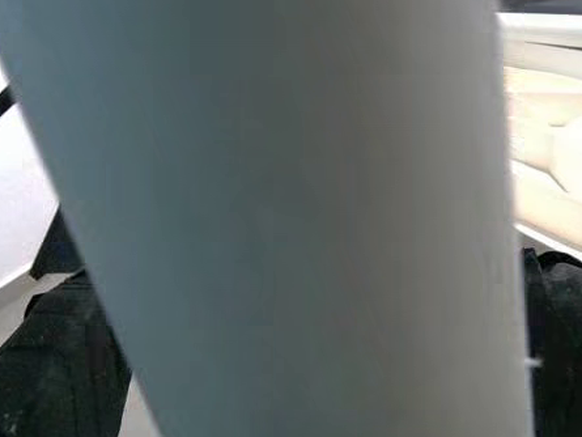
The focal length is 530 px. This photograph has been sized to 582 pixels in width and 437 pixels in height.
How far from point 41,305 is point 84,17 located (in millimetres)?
41

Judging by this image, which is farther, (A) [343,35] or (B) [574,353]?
(B) [574,353]

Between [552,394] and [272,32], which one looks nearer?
[272,32]

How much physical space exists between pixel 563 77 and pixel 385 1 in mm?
584

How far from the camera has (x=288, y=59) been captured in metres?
0.045

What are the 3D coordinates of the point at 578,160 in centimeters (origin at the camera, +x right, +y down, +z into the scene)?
(23.3, -4.7, 43.5)

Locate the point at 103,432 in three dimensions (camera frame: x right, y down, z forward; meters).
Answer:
(-0.028, 0.032, 0.077)

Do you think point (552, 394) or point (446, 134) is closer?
point (446, 134)

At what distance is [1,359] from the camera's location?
6.5 centimetres

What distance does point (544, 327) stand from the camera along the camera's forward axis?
7.8 cm

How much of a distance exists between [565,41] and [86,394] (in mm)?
610

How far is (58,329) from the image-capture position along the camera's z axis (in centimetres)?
7.0

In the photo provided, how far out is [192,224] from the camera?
52 millimetres

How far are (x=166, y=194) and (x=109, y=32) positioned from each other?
0.019m

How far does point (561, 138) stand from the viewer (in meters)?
0.456

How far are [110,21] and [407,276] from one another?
0.041 m

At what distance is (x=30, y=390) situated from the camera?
0.061 metres

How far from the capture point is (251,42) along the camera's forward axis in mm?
45

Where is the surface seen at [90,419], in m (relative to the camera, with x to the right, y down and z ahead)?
(-0.028, 0.028, 0.073)

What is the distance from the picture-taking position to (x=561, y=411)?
7.8cm

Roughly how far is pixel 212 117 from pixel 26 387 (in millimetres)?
40
